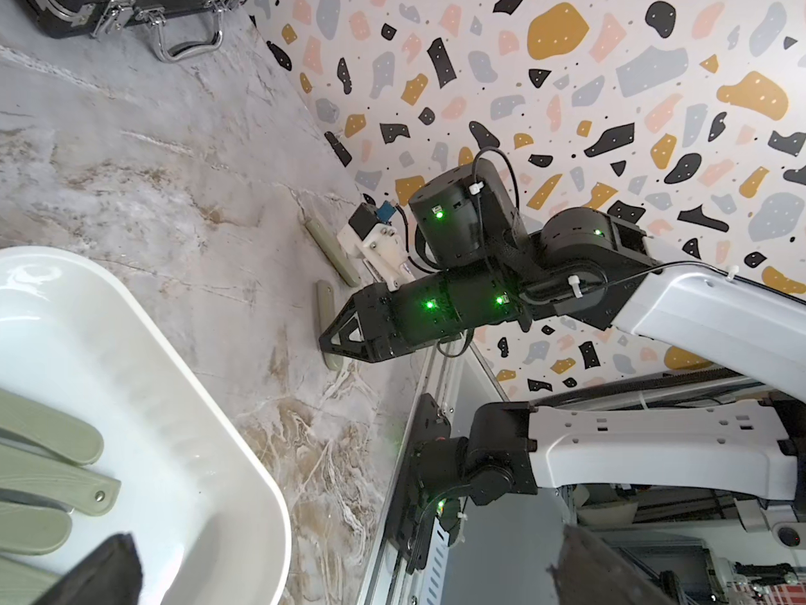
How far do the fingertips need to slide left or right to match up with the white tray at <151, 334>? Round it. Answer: 5 inches to the left
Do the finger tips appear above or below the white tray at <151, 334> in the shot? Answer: below
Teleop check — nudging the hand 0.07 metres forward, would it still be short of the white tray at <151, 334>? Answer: yes
